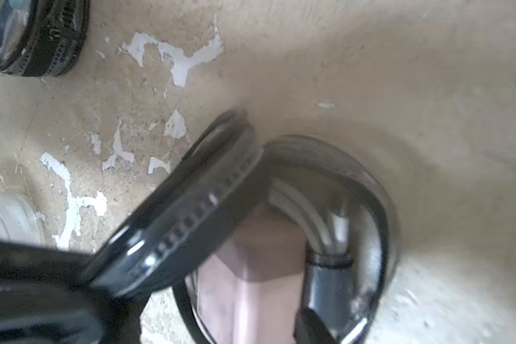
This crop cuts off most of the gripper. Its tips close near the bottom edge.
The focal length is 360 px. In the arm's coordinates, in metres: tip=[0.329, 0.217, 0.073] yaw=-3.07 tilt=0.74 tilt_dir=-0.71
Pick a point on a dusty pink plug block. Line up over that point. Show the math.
Dusty pink plug block: at (249, 294)
Where the gripper would land: (258, 296)
Offset right in the image: about -0.003 m
Offset up in the image: about 0.000 m
Image right, in the arm's axes = (cos(yaw), sin(yaw)) = (cos(-3.07), sin(-3.07)) = (-0.997, -0.072)
Image up, in the arm's axes = (-sin(yaw), cos(yaw)) = (0.072, -0.997)
Move = offset right * image right + offset up * image up = -0.003 * (-0.997, -0.072) + 0.000 * (0.072, -0.997) = (0.003, 0.000) m
Target = tip + move = (0.329, 0.217) + (0.003, 0.000) = (0.332, 0.217) m
Distance to move = sqrt(0.003^2 + 0.000^2) = 0.003 m
Lined up before the move (within 0.02 m)? 0.003 < 0.02, so yes
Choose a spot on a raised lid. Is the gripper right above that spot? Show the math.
Raised lid: at (187, 218)
Where the gripper would land: (258, 296)
Offset right in the image: about 0.004 m
Offset up in the image: about 0.031 m
Image right, in the arm's axes = (cos(yaw), sin(yaw)) = (cos(-3.07), sin(-3.07)) = (-0.997, -0.072)
Image up, in the arm's axes = (-sin(yaw), cos(yaw)) = (0.072, -0.997)
Move = offset right * image right + offset up * image up = 0.004 * (-0.997, -0.072) + 0.031 * (0.072, -0.997) = (-0.002, -0.031) m
Target = tip + move = (0.329, 0.217) + (-0.002, -0.031) = (0.327, 0.186) m
Distance to move = sqrt((-0.002)^2 + (-0.031)^2) = 0.031 m
Lined up (within 0.02 m)? 0.031 >= 0.02, so no
